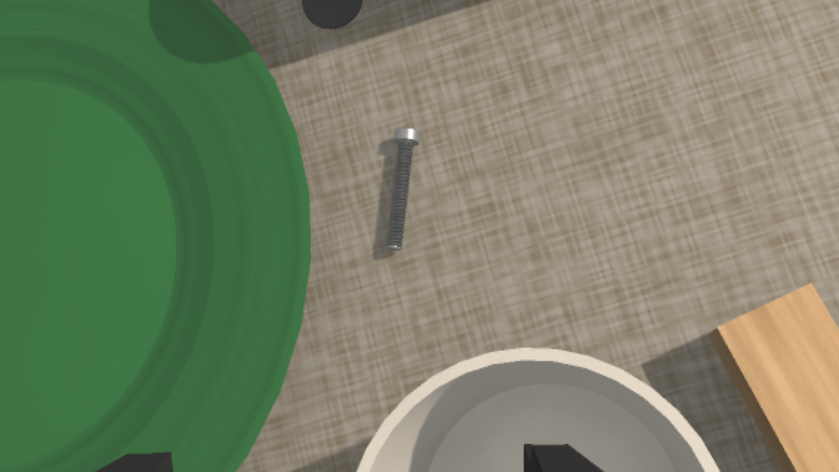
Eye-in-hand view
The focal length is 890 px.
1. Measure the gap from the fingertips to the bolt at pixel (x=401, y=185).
The fingertips are 15.6 centimetres from the bolt at pixel (x=401, y=185).
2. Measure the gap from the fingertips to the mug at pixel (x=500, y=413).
The fingertips are 12.8 centimetres from the mug at pixel (x=500, y=413).
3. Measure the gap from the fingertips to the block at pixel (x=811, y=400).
The fingertips are 15.6 centimetres from the block at pixel (x=811, y=400).
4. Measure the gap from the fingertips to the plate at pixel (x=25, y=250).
The fingertips are 22.1 centimetres from the plate at pixel (x=25, y=250).
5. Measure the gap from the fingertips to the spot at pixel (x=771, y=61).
The fingertips are 22.0 centimetres from the spot at pixel (x=771, y=61).
